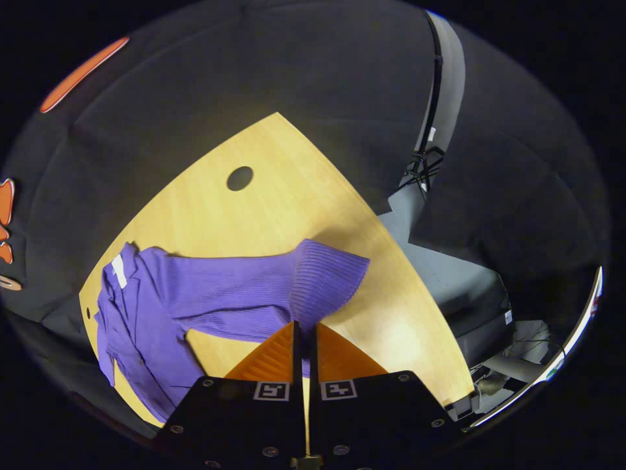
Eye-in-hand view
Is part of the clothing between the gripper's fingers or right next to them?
Yes, it is.
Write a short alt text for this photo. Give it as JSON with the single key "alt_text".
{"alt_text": "Wide-angle view from a gripper with orange fingers reaching toward a purple garment on a light wooden table."}
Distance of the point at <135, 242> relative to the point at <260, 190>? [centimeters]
36.1cm
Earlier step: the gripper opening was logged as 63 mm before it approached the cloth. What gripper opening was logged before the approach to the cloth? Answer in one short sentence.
The gripper opening was logged as 63 mm.
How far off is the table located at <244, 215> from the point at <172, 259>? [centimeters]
16.5cm
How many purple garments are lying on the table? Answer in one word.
One
